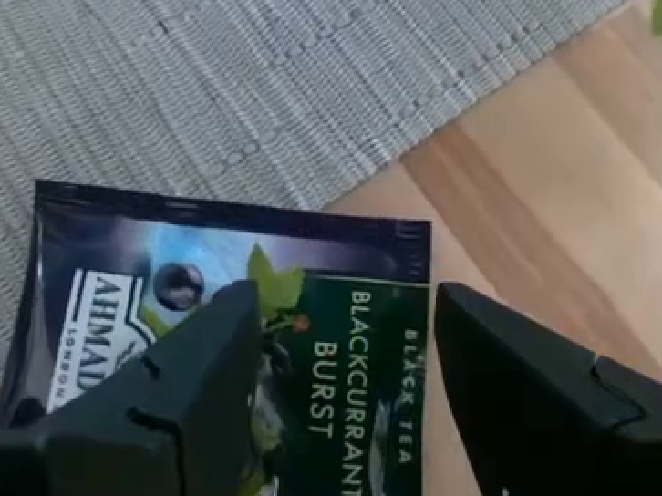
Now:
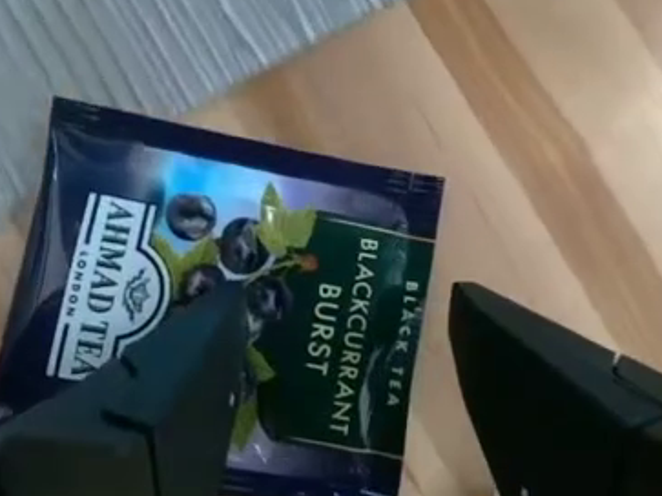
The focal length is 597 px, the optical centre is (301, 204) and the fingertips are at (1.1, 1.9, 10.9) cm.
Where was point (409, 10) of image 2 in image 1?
[405, 170]
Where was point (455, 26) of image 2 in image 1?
[454, 185]
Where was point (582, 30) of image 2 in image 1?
[584, 168]
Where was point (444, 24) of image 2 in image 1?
[443, 184]
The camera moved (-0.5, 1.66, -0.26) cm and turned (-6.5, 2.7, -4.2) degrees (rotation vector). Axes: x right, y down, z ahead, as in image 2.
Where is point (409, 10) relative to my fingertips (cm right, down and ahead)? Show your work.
Same point in image 1: (405, 170)
Lens distortion: small
Corrected for the turn = (405, 170) rotated by (6.5, -2.7, 4.2) degrees = (382, 109)
Parallax in y = 109 − 10 = 99 px
Pixels from centre = 109 − 204 = -95 px
Depth = (focal length × move down − pixels from centre × move ahead) ÷ parallax = (597 × 1.66 − (-95) × (-0.26)) ÷ 99 = (991.02 − 24.7) ÷ 99 = 966.32 ÷ 99 = 9.8 cm
Right of the camera = (x − centre x) × depth ÷ focal length = (409 − 301) × 9.8 ÷ 597 = 1.8 cm
Down from the camera = (y − centre y) × depth ÷ focal length = (10 − 204) × 9.8 ÷ 597 = -3.2 cm
From the fingertips = (right, down, depth) − fingertips = (1.8, -3.2, 9.8) − (1.1, 1.9, 10.9) = (0.7, -5.1, -1.1) cm
If I closed now, would that point be between the fingertips? no
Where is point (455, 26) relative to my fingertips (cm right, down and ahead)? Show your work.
Same point in image 1: (454, 185)
Lens distortion: small
Corrected for the turn = (454, 185) rotated by (6.5, -2.7, 4.2) degrees = (429, 128)
Parallax in y = 128 − 26 = 102 px
Pixels from centre = 128 − 204 = -76 px
Depth = (focal length × move down − pixels from centre × move ahead) ÷ parallax = (597 × 1.66 − (-76) × (-0.26)) ÷ 102 = (991.02 − 19.76) ÷ 102 = 971.26 ÷ 102 = 9.5 cm
Right of the camera = (x − centre x) × depth ÷ focal length = (455 − 301) × 9.5 ÷ 597 = 2.5 cm
Down from the camera = (y − centre y) × depth ÷ focal length = (26 − 204) × 9.5 ÷ 597 = -2.8 cm
From the fingertips = (right, down, depth) − fingertips = (2.5, -2.8, 9.5) − (1.1, 1.9, 10.9) = (1.4, -4.7, -1.4) cm
If I closed now, would that point be between the fingertips? no
